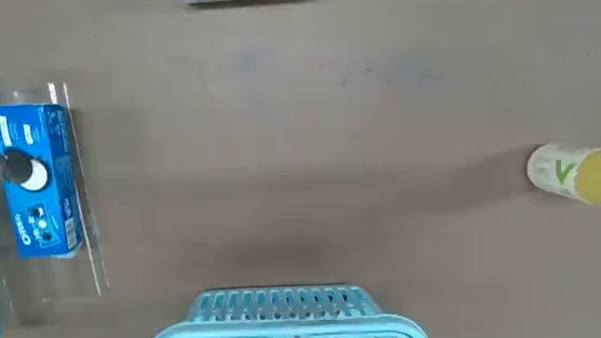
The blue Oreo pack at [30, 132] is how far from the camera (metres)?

0.462 metres

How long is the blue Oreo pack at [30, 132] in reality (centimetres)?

17.4 centimetres

